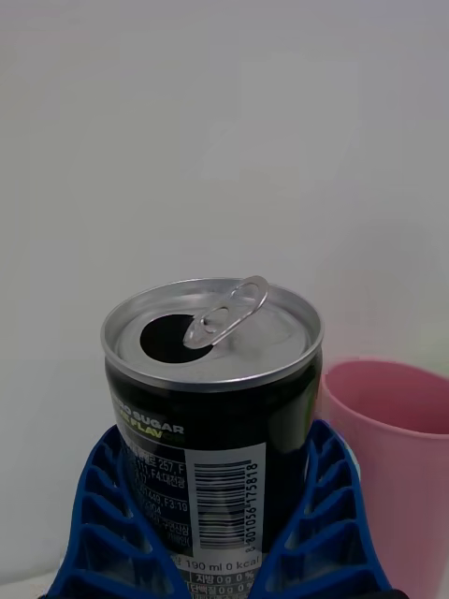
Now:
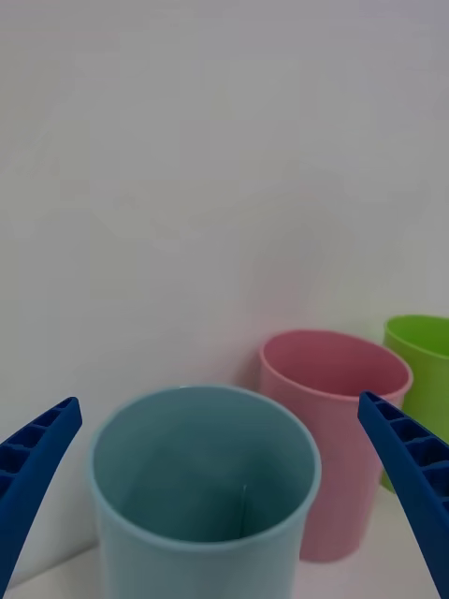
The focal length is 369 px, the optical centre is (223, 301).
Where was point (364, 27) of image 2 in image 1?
out of view
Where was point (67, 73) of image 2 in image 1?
[157, 123]
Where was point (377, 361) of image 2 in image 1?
out of view
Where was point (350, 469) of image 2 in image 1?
[413, 519]
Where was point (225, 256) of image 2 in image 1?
[292, 283]
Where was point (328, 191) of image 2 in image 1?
[406, 222]
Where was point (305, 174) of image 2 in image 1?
[380, 205]
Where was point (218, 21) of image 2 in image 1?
[292, 68]
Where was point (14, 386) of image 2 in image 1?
[94, 383]
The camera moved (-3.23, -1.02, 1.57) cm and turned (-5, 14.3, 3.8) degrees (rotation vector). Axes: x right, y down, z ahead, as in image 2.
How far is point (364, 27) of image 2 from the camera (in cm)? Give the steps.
Match in image 1: out of view, so can't triangulate
Depth ≈ 41.7 cm
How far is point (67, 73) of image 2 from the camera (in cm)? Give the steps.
Match in image 1: (157, 123)
Lens distortion: small
Corrected for the turn = (157, 123) rotated by (5, -14.3, -3.8) degrees = (34, 72)
Disparity in x = 34 - 67 = -33 px
Pixels from centre = 34 - 223 = -189 px
Depth = (focal length · move right - pixels from centre · move ahead) / disparity = (369 · (-3.23) - (-189) · 1.57) / (-33) = (-1191.87 - (-296.73)) / (-33) = -895.14 / (-33) = 27.1 cm
